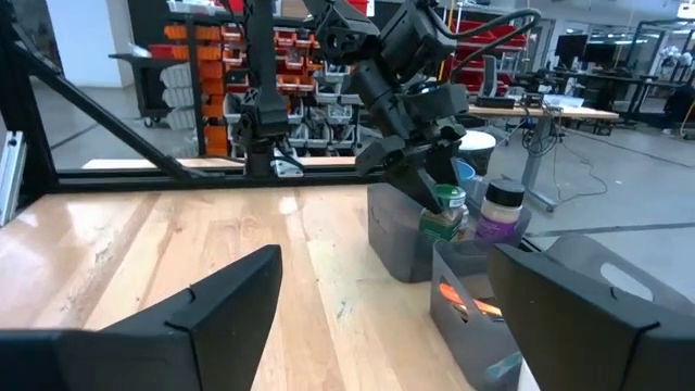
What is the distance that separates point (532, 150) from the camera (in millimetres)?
2796

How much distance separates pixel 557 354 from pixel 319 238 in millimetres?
457

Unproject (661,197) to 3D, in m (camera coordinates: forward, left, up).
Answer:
(3.158, -2.845, 0.001)

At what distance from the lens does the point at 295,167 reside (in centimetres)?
72.3

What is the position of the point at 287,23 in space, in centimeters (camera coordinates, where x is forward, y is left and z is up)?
(202.5, 36.2, 100.9)

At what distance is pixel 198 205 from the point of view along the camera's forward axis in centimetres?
59.4

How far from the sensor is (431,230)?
427 mm

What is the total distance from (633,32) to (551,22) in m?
1.173

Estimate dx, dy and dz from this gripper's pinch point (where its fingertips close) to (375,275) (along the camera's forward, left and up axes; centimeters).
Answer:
(33.7, -2.2, -8.1)

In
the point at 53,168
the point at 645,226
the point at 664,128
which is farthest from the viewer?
the point at 664,128

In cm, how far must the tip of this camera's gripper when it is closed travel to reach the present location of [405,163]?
29.3

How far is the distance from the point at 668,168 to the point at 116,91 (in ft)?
23.233

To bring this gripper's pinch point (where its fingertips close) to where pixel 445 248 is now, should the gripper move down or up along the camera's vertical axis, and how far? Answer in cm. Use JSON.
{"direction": "down", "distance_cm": 3.8}

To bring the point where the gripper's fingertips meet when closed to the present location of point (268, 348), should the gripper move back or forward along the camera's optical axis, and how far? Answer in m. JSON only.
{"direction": "forward", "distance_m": 0.220}

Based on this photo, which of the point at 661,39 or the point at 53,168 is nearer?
the point at 53,168

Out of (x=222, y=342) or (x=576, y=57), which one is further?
(x=576, y=57)

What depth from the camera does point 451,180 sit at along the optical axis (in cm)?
44.7

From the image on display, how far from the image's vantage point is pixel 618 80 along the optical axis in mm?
4990

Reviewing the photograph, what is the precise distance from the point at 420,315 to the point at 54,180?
63.8cm

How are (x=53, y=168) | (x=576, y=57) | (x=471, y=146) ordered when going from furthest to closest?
(x=576, y=57) → (x=471, y=146) → (x=53, y=168)

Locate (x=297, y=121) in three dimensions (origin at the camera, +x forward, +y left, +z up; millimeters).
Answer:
(2262, 339, 491)

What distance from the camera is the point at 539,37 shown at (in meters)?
4.958

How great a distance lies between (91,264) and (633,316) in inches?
20.56

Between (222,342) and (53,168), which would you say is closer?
(222,342)

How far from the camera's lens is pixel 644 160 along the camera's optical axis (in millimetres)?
4246

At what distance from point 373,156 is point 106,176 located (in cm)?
53.6

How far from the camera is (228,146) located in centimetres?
252.8
